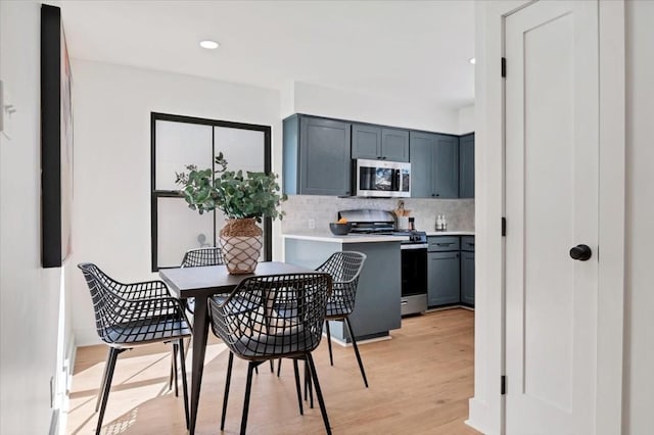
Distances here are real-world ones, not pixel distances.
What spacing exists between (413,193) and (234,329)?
374cm

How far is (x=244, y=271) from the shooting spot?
2490 mm

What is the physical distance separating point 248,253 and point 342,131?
2671 mm

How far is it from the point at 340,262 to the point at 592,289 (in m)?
1.85

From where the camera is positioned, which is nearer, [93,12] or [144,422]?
[144,422]

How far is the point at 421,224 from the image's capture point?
582 cm

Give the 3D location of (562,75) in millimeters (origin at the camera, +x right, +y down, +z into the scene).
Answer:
(1058, -640, 1890)

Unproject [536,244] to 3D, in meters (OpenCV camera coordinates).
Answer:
(1.00, 0.13, 2.00)

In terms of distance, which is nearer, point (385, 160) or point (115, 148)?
point (115, 148)

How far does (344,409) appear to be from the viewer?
8.29 feet

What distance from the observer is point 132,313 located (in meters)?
2.30

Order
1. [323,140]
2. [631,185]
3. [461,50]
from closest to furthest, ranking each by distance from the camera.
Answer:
[631,185] < [461,50] < [323,140]

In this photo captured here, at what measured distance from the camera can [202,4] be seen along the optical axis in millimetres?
2828

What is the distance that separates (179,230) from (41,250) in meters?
2.67

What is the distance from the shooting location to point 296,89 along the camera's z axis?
448 cm

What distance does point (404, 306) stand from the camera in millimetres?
4699

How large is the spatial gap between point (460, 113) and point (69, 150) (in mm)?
4694

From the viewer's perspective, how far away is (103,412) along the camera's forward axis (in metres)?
2.19

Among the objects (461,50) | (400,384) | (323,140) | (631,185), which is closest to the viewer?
(631,185)

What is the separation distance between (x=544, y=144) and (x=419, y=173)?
3.47 meters

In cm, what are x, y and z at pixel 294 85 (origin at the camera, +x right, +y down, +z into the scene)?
(-34, -140, 446)

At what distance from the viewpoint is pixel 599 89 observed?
5.70ft

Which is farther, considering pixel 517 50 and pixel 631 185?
pixel 517 50
